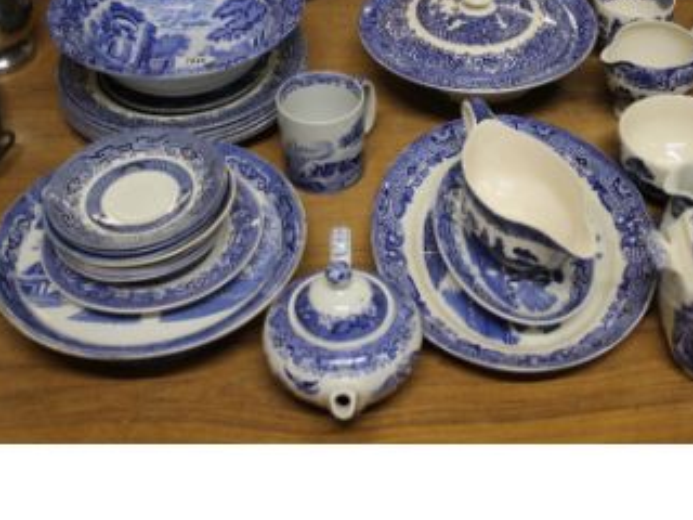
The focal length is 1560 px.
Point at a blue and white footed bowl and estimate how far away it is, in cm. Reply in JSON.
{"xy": [176, 16], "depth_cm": 151.6}
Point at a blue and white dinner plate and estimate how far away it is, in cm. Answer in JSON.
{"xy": [144, 330], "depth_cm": 125.0}
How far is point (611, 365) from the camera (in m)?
1.27
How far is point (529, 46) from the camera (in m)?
1.48
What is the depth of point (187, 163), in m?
1.31
